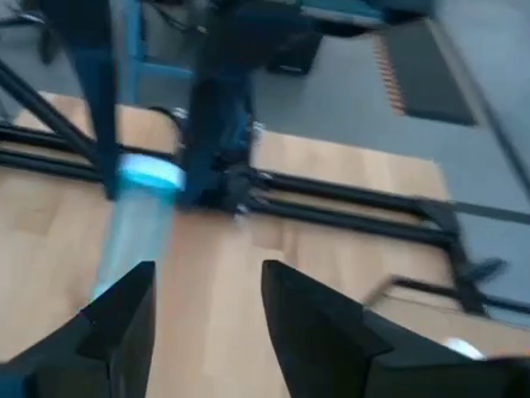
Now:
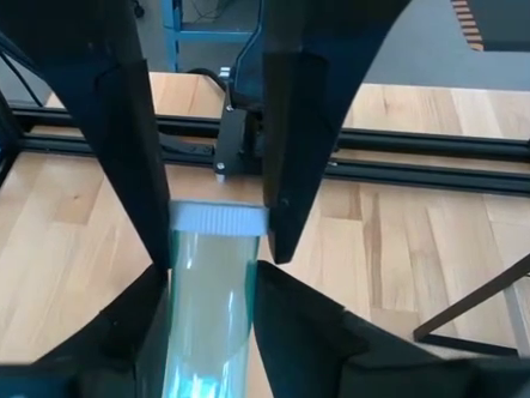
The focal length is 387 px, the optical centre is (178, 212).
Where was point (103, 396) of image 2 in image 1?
on the gripper
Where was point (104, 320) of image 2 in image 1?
on the gripper
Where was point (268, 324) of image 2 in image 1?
on the gripper
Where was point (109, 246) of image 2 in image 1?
[64, 257]
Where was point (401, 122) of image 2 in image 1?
[321, 172]
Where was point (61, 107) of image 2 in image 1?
[28, 126]
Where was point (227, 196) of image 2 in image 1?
[173, 221]
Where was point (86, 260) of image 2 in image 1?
[42, 268]
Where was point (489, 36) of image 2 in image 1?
[407, 104]
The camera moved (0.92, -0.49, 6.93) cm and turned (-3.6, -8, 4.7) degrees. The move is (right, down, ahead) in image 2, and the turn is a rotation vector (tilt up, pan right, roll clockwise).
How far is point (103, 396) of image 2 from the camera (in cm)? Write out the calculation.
Same point in image 1: it moves with the camera, so can't triangulate
Depth by eye ≈ 4.6 cm
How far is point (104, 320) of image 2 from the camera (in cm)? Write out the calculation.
Same point in image 1: it moves with the camera, so can't triangulate
Depth by eye ≈ 7.1 cm
